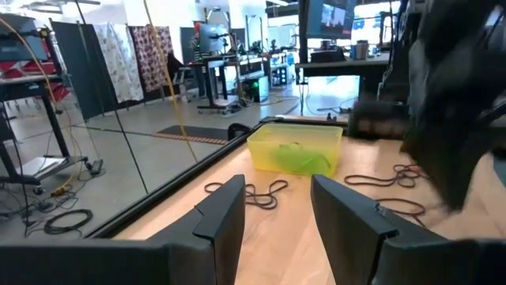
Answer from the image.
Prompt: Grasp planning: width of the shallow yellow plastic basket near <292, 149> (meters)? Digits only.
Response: 0.181

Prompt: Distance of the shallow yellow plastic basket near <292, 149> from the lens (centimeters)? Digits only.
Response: 49.9

